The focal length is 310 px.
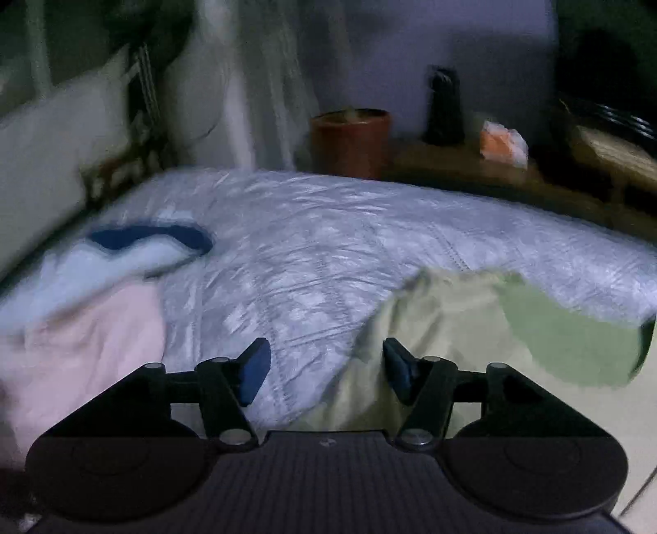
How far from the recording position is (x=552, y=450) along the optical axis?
0.042 metres

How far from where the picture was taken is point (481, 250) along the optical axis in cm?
23.1

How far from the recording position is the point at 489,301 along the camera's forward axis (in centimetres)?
18.7

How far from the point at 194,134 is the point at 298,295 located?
1.106m

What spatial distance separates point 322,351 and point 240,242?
0.158 meters

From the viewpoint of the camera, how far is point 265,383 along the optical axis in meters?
0.172

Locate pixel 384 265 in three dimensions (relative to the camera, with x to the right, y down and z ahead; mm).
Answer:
(43, -8, 234)

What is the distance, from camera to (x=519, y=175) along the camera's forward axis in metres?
0.657

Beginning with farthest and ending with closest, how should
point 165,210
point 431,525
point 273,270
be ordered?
point 165,210 → point 273,270 → point 431,525

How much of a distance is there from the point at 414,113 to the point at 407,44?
27.9 centimetres

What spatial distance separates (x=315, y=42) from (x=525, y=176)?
929 mm

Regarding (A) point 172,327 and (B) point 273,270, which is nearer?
(A) point 172,327

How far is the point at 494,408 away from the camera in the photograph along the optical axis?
0.204 ft

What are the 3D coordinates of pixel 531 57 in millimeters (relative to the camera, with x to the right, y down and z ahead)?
(685, -738, 660)

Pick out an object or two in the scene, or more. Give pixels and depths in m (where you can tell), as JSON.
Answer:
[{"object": "pink garment", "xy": [82, 341], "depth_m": 0.174}, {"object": "pillow", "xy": [53, 136]}, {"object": "green garment", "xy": [472, 328], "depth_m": 0.173}]

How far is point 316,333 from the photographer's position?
0.643ft

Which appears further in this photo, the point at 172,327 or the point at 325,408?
the point at 172,327

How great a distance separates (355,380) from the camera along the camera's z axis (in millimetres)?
158
